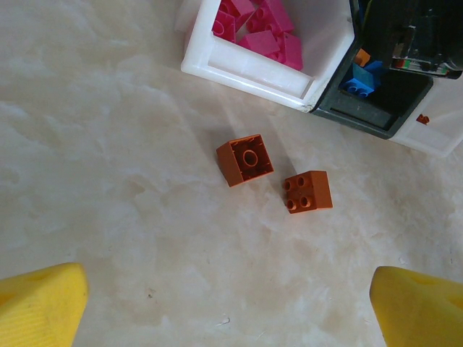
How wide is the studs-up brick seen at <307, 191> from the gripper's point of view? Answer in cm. I'd say 3.8 cm.
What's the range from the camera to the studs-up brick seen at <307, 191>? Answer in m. 0.231 m from the camera.
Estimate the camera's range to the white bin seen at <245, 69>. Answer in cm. 20.9 cm.
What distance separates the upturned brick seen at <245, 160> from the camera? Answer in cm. Its depth is about 22.1 cm.
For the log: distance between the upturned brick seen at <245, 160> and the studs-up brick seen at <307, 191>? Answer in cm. 5.7 cm
